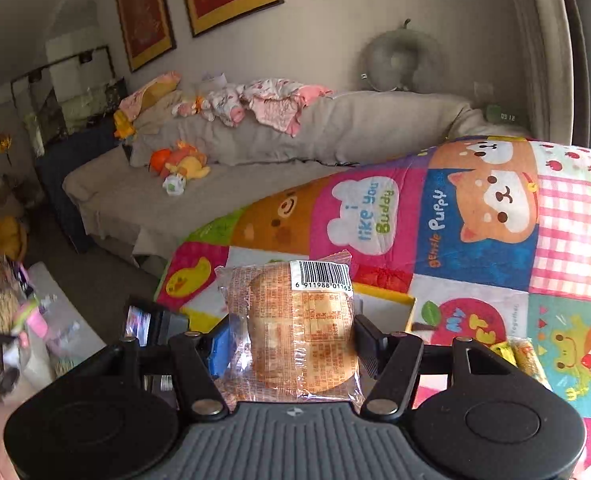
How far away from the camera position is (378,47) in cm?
97.7

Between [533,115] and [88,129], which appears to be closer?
[533,115]

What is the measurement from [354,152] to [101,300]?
5.146ft

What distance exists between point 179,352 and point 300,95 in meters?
1.20

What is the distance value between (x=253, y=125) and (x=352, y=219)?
990 mm

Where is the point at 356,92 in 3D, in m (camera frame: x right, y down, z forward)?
(0.253, -0.614, 1.109)

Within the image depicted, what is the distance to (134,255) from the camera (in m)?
1.12

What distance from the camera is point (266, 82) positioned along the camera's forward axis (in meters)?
1.21

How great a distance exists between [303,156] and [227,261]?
75.0 centimetres

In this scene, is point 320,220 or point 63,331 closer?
point 320,220

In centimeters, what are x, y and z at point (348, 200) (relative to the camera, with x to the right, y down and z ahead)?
(9.5, -7.1, 52.0)

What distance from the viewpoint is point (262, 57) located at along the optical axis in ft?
4.38

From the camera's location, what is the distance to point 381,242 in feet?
1.59

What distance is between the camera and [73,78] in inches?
69.81

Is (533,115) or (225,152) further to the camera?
(225,152)

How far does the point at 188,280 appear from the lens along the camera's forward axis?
65.8 cm

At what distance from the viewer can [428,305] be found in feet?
1.33

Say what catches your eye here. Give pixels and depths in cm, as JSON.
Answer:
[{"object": "cartoon blanket", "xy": [469, 236], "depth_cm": 40.0}, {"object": "wrapped bun", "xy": [294, 331], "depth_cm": 12.0}]
